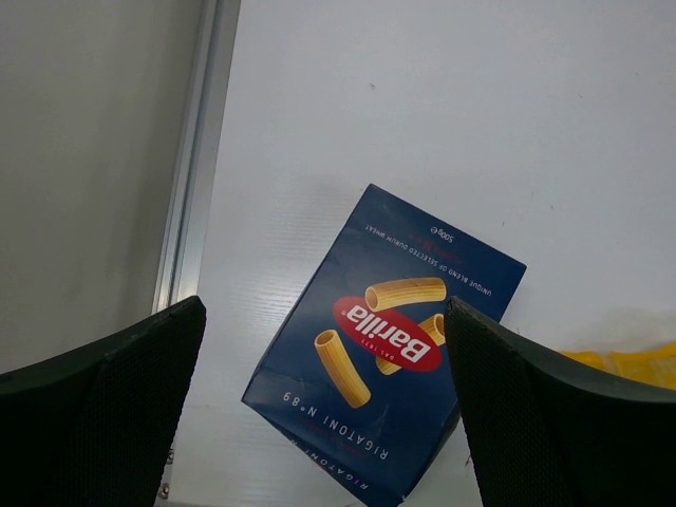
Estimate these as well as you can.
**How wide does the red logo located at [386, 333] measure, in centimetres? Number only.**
3.5

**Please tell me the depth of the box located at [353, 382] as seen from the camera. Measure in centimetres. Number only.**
30.1

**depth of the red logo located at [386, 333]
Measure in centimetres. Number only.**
30.4

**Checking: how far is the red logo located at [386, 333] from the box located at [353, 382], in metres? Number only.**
0.043

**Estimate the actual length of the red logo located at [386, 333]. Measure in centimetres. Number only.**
8.7

